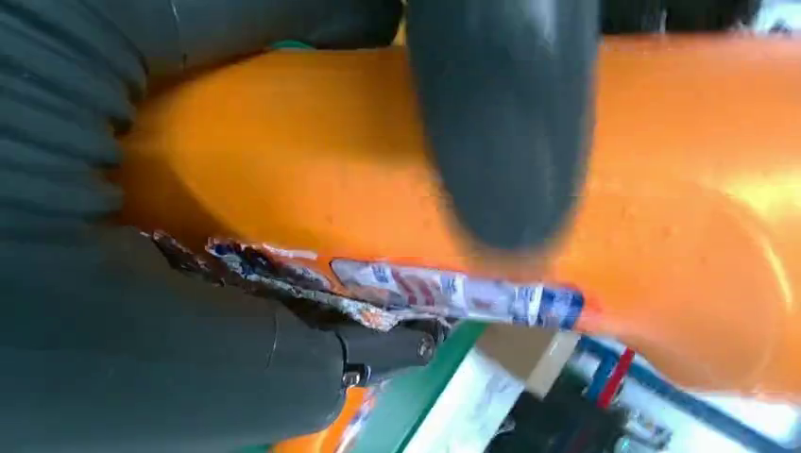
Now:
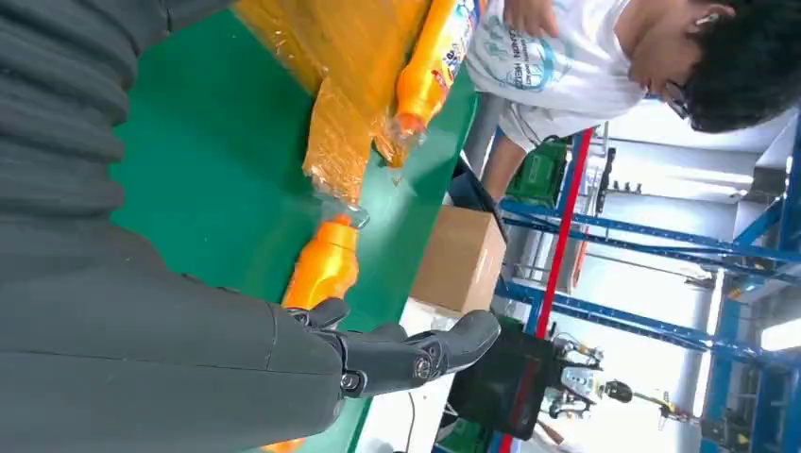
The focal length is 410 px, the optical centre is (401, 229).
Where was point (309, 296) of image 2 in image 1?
hidden
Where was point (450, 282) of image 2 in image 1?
[520, 346]
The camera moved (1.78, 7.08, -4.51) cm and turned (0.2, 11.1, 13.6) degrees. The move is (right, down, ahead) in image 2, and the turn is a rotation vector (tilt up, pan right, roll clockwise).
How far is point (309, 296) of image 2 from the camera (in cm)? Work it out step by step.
In image 1: hidden, so can't triangulate
Estimated depth ≈ 47.0 cm
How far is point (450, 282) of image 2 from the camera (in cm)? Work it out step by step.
In image 1: (520, 346)
Lens distortion: small
With the camera's turn undone = (520, 346) rotated by (-0.2, -11.1, -13.6) degrees = (461, 322)
Shift in y = 322 - 282 = 40 px
Pixels from centre = 322 - 229 = 93 px
Depth = (focal length · move down - pixels from centre · move ahead) / shift = (410 · 7.08 - 93 · (-4.51)) / 40 = (2902.8 - (-419.43)) / 40 = 3322.23 / 40 = 83.1 cm
